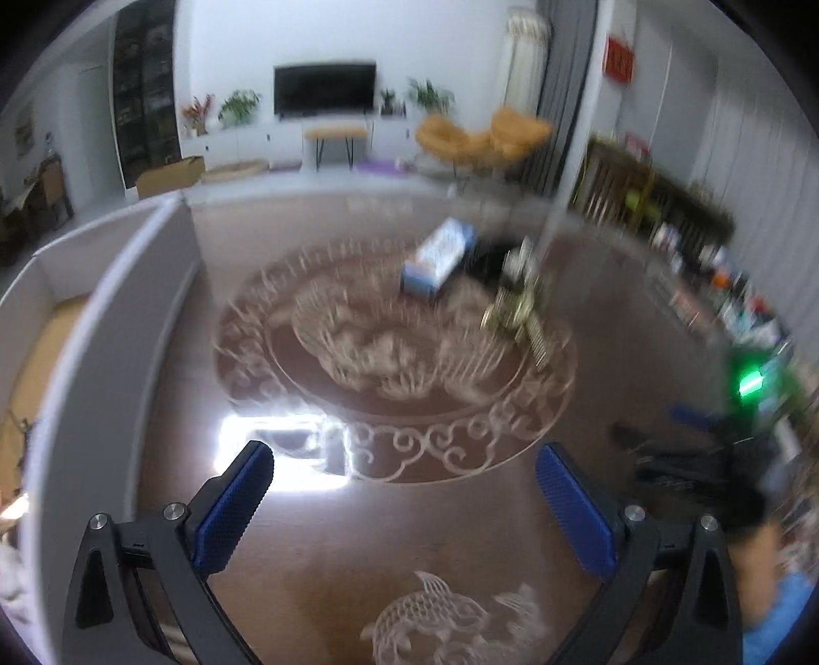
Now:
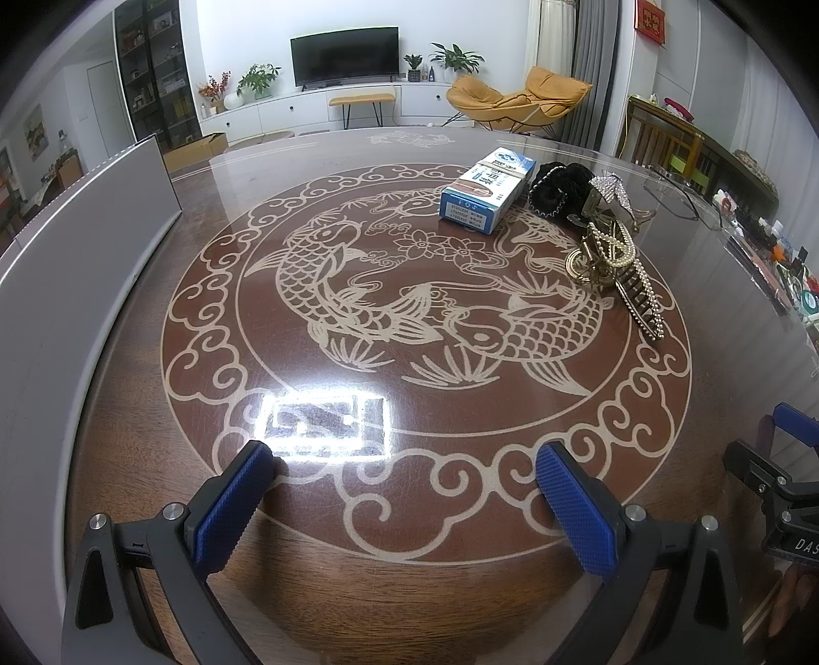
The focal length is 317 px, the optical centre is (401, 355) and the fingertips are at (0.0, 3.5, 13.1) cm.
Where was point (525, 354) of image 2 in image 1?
[448, 377]
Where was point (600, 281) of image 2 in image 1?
[503, 332]
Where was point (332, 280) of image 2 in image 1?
[331, 329]
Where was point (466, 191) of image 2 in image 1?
[418, 267]
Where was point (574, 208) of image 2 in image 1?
[495, 278]
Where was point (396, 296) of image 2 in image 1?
[371, 341]
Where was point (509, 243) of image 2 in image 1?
[445, 304]
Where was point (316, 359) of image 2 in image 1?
[326, 381]
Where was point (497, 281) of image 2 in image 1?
[434, 331]
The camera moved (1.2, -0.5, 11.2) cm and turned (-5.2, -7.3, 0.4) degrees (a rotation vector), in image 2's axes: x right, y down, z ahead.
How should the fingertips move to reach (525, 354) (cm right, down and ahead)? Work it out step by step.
In image 1: (448, 377)
Lens distortion: too large to triangulate
Depth ≈ 14.5 cm
Right of the camera ≈ 6.0 cm
Down from the camera ≈ 0.0 cm
Offset = (right, down, depth) - fingertips = (6.0, 0.0, 14.5) - (0.0, 3.5, 13.1) = (6.0, -3.5, 1.4) cm
Would closing now pinch that exact spot? no
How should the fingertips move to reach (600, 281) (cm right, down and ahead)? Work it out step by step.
In image 1: (503, 332)
Lens distortion: too large to triangulate
Depth ≈ 16.7 cm
Right of the camera ≈ 12.6 cm
Down from the camera ≈ -4.6 cm
Offset = (right, down, depth) - fingertips = (12.6, -4.6, 16.7) - (0.0, 3.5, 13.1) = (12.6, -8.1, 3.6) cm
Would closing now pinch that exact spot? no
